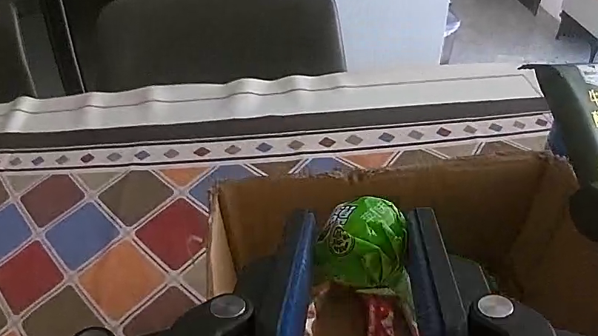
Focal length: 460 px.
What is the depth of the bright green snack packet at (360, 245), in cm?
12.0
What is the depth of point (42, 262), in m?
0.338
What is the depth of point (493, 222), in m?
0.319
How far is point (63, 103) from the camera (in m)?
0.542
